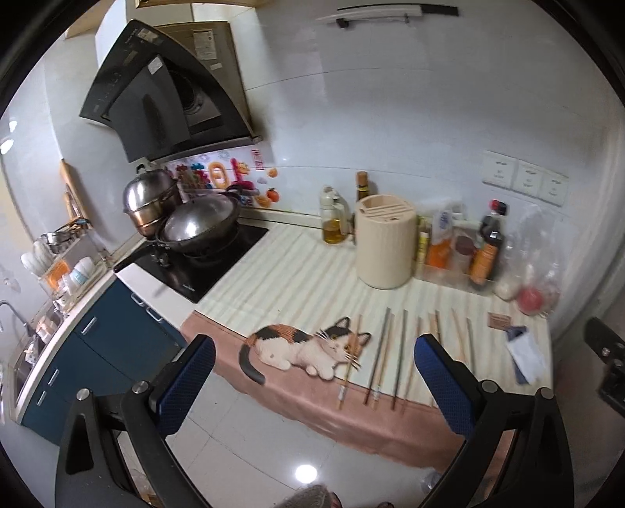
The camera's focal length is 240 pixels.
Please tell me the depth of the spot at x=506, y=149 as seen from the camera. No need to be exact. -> 40 centimeters
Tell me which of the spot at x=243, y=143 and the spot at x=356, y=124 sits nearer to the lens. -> the spot at x=356, y=124
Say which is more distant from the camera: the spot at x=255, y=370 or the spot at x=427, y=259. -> the spot at x=427, y=259
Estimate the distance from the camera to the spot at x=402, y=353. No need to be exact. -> 47 centimeters
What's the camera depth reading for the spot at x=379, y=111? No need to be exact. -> 51 centimeters
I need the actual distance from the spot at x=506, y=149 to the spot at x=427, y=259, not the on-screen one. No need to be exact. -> 37 centimeters
